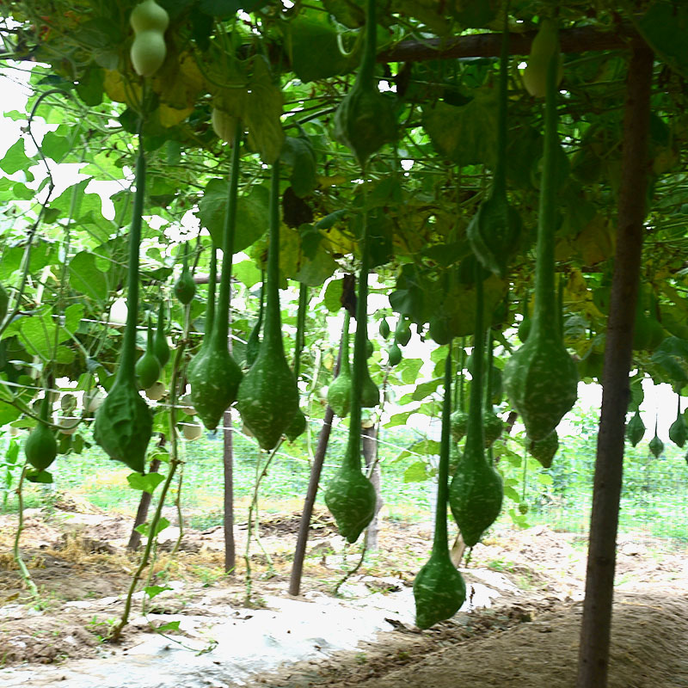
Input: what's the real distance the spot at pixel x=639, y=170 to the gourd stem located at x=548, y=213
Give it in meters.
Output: about 0.50 metres
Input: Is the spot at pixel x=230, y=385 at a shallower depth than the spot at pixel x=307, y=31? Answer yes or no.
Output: yes
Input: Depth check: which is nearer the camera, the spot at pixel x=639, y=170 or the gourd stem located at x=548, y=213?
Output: the gourd stem located at x=548, y=213
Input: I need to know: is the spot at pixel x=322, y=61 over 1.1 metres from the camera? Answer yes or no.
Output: yes
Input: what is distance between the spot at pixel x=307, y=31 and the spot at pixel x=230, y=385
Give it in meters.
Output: about 0.68 metres
